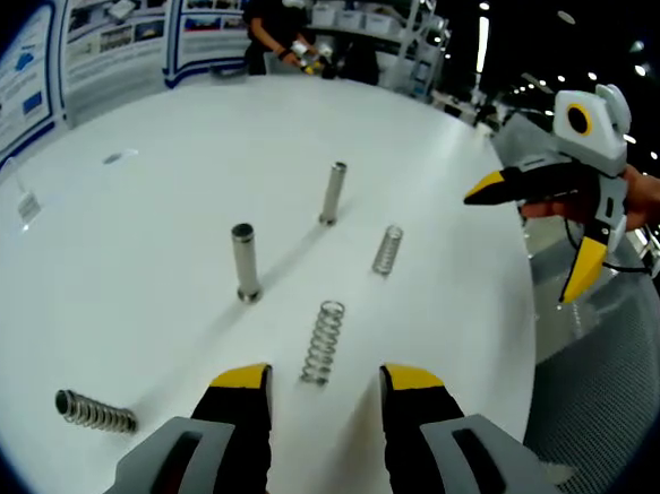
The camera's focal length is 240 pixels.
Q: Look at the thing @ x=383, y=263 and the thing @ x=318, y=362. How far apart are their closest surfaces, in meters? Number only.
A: 0.044
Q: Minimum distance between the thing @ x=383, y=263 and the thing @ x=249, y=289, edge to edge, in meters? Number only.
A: 0.088
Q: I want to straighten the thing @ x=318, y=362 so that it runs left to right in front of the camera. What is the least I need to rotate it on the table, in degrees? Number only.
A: 77
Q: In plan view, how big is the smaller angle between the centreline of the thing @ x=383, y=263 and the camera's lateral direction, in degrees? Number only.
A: 67
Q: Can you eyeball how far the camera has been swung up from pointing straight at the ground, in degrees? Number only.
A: 46
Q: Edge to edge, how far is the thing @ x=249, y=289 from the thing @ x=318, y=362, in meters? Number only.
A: 0.040
